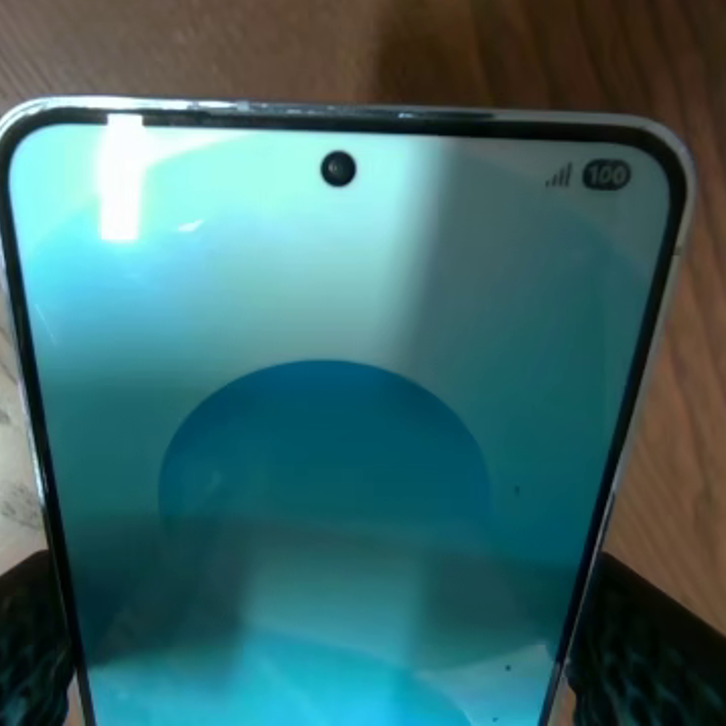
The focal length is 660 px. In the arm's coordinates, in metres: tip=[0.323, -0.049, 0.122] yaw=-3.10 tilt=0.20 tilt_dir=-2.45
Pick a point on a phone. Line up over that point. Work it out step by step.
Phone: at (337, 293)
Where the gripper would land: (306, 594)
Offset right in the picture ~ 0.001 m
Offset up in the picture ~ 0.047 m
Picture right, in the arm's axes = (cos(yaw), sin(yaw)) = (cos(-3.10), sin(-3.10)) = (-0.999, -0.042)
Picture up, in the arm's axes = (-sin(yaw), cos(yaw)) = (0.042, -0.999)
Move = offset right * picture right + offset up * picture up = 0.001 * (-0.999, -0.042) + 0.047 * (0.042, -0.999) = (0.001, -0.047) m
Goal = tip + move = (0.323, -0.049) + (0.001, -0.047) = (0.324, -0.096) m
Length of the move = sqrt(0.001**2 + (-0.047)**2) = 0.047 m
Lined up already (within 0.02 m)? 0.047 >= 0.02, so no
